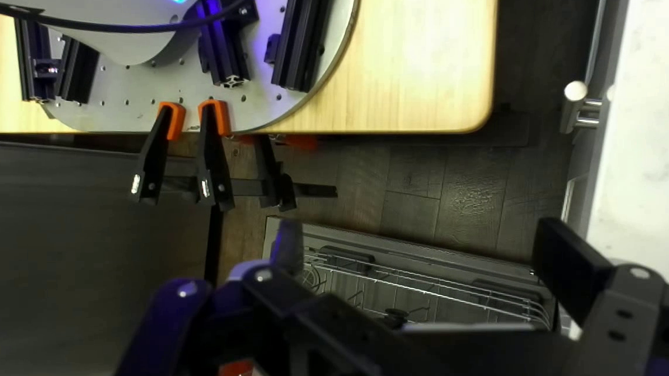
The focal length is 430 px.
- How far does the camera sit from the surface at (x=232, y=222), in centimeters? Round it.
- About 144cm.
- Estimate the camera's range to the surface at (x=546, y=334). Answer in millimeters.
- About 95mm.
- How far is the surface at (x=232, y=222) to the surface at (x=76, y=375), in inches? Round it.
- About 23in.
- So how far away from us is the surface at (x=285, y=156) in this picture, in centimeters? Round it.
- About 135cm.
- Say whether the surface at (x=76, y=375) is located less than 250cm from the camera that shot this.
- Yes.
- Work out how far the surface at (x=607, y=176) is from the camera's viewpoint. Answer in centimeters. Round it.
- About 17cm.
